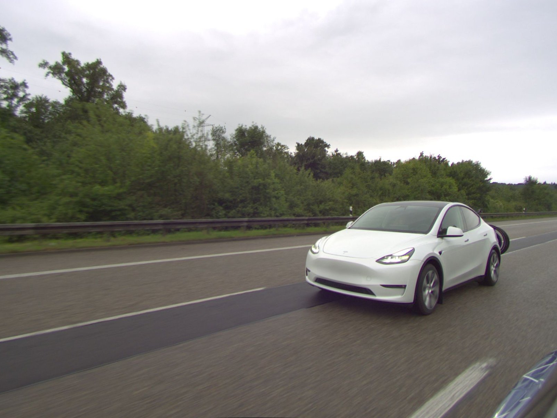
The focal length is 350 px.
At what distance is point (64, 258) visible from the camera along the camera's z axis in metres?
8.58

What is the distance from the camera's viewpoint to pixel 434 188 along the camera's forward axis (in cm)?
3867

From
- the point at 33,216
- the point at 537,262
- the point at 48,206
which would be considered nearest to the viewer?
the point at 537,262

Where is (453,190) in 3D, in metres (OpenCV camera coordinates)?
(19.04, -1.99, 39.09)

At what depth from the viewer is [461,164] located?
4743 centimetres

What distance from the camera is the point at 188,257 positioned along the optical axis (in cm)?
944

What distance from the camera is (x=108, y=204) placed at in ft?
47.5

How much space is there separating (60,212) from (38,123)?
145 feet

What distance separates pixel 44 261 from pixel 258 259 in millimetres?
5347

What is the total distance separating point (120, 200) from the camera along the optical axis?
15.5 metres

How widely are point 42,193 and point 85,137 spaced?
3.25 meters

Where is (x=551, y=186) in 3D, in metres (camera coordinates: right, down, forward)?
(52.82, -4.32, 70.73)

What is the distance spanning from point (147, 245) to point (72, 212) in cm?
406

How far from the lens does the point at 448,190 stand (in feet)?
126

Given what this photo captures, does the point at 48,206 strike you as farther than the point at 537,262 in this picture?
Yes

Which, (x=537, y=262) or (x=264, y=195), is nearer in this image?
(x=537, y=262)

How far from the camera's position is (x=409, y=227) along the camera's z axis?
6.21 meters

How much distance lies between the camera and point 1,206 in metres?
12.3

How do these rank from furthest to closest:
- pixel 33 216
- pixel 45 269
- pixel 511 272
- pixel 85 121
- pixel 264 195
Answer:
pixel 264 195, pixel 85 121, pixel 33 216, pixel 511 272, pixel 45 269

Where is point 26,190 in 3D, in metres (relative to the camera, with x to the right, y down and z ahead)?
(-10.92, -0.79, 14.30)

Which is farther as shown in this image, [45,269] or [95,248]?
[95,248]

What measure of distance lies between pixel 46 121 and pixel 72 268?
5305cm

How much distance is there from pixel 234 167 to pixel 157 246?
9.69 meters
